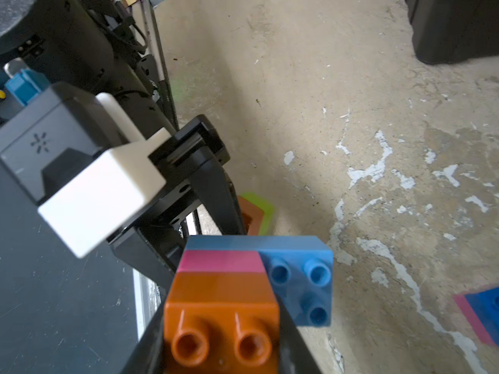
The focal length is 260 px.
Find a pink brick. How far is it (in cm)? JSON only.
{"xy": [197, 260], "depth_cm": 9.7}
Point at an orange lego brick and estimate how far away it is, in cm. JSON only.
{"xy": [222, 307], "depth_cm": 6.9}
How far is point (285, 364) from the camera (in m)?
0.067
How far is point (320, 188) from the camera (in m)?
0.280
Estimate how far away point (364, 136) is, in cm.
28.7
